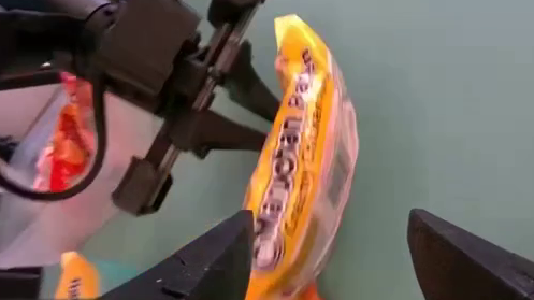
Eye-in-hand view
how far forward along the gripper's pointing direction is the yellow Maruchan noodle packet located at 298,193 relative to the finger tips
Give it in meters. Number only.
=> 0.040
sideways offset the yellow Maruchan noodle packet located at 298,193 vs gripper
Give it in meters. Number only. Use signs: + is right.
=> -0.015
